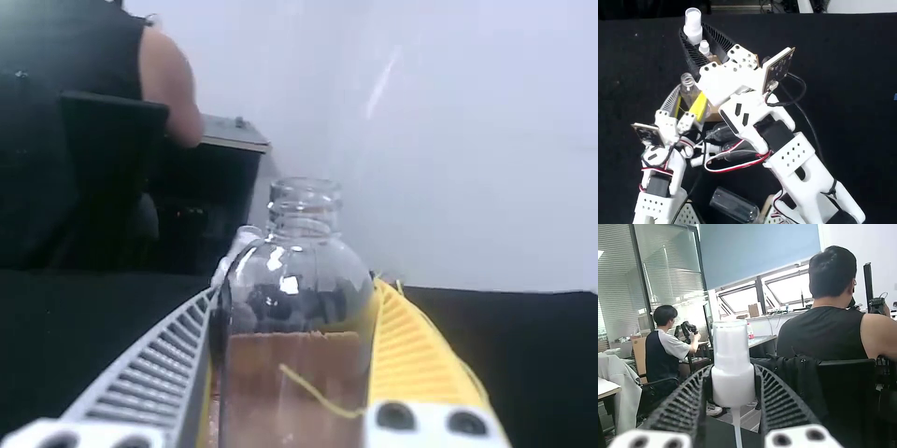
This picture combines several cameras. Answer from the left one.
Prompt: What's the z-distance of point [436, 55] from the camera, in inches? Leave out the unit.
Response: 39.5

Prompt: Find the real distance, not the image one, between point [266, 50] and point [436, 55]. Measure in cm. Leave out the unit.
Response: 69.6

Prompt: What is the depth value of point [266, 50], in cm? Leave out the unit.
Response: 150.9

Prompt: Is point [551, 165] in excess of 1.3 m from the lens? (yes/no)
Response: no

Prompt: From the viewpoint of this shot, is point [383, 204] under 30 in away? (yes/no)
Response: no

